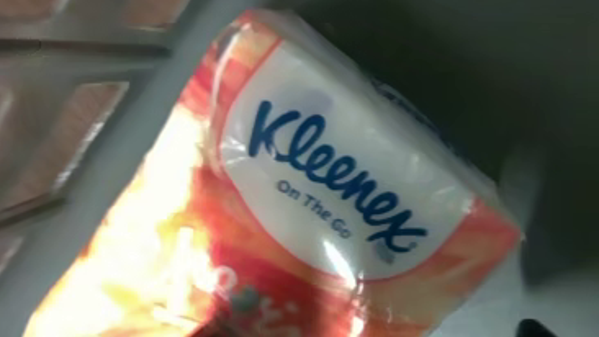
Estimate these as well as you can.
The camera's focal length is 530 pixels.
> What's the distance to the point at (115, 264) from the camera position (mm)? No need to be exact. Tell me briefly.
89 mm or so.
> Please tell me the depth of the point at (157, 188) as seen from the camera. Give it in mm. No need to be exact. Tell me briefly.
84 mm from the camera.
> Camera distance of the point at (241, 231) (mm)? No need to be exact. Tell me briefly.
I'd estimate 80 mm.
> camera to the point at (360, 5) distance pls
Give it in mm. No need to be exact. Tell me briefly.
It's roughly 97 mm from the lens.
> Work out how far the point at (372, 303) is from the camera's viewpoint. Give it in mm. No need to be exact. Tell me briefly.
78 mm.
> I want to know how far the point at (292, 180) is from the camera. Give it in mm. No need to be exact. Tell me briefly.
76 mm or so.
